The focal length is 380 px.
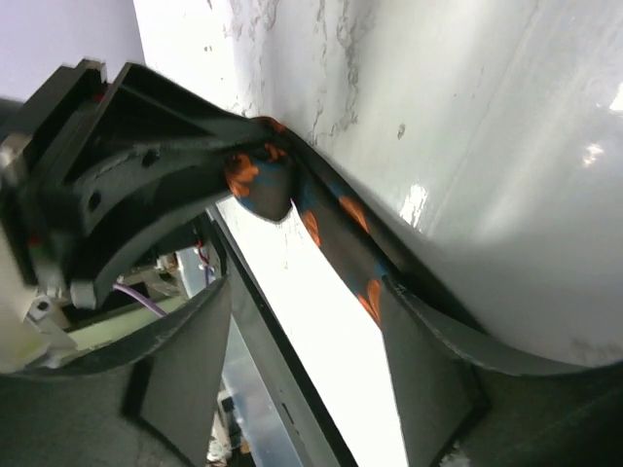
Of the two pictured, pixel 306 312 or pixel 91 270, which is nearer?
pixel 91 270

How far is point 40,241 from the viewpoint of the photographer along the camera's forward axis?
0.142 metres

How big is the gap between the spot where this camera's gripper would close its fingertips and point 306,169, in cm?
7.2

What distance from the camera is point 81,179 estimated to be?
131 millimetres

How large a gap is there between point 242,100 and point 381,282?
17.5 cm

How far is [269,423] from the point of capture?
20.24 inches

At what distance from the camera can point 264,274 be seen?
1.125 feet

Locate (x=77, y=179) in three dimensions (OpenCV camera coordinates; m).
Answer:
(-0.083, -0.020, 0.134)

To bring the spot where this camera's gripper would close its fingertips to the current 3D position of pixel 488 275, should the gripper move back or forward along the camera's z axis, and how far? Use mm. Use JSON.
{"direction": "back", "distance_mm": 30}

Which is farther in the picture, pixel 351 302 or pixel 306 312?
pixel 306 312

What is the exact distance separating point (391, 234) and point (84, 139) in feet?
0.411

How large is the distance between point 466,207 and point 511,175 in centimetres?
1.9

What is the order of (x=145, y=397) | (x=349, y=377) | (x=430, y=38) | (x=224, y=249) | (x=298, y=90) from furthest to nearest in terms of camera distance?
(x=224, y=249)
(x=349, y=377)
(x=298, y=90)
(x=430, y=38)
(x=145, y=397)

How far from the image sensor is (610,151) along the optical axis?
80 mm

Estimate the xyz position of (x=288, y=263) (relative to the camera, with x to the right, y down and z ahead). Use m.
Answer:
(-0.015, 0.021, 0.277)

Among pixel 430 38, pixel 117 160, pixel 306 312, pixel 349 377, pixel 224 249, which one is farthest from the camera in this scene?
pixel 224 249

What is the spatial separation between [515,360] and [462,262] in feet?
0.194

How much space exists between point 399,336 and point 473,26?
8.9cm

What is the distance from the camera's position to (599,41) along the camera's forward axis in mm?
76

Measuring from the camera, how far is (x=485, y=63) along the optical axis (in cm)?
9.9

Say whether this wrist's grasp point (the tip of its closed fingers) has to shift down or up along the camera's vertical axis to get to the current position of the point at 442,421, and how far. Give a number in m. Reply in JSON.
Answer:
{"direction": "down", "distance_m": 0.019}

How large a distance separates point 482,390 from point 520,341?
6.4 centimetres

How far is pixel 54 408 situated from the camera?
0.048 meters

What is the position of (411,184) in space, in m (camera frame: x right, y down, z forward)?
(0.037, -0.018, 0.138)

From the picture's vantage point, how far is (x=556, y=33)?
83 mm

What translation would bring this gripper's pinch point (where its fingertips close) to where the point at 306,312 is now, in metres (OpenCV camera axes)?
(-0.001, 0.036, 0.126)

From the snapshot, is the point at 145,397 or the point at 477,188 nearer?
the point at 145,397
